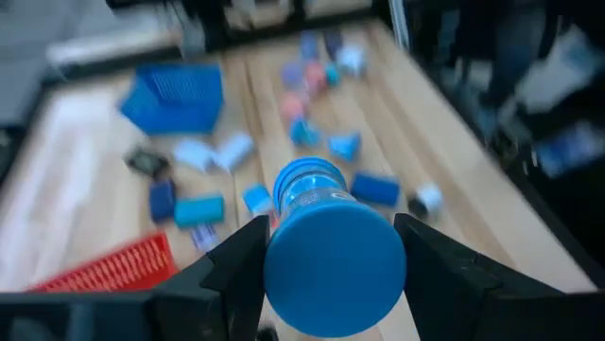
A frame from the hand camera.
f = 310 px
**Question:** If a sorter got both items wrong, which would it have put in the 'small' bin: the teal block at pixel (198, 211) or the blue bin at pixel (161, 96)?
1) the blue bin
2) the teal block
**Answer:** 1

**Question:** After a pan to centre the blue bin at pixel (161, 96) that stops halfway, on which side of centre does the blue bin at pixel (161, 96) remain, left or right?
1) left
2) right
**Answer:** 1

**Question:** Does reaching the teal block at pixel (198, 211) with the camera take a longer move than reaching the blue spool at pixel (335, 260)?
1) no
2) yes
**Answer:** 2

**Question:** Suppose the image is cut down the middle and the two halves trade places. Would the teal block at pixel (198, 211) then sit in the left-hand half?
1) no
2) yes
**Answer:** 1

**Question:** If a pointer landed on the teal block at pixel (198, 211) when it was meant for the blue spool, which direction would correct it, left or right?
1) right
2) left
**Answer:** 1

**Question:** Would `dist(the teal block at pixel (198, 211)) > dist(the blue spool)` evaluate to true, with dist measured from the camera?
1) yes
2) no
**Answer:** 1

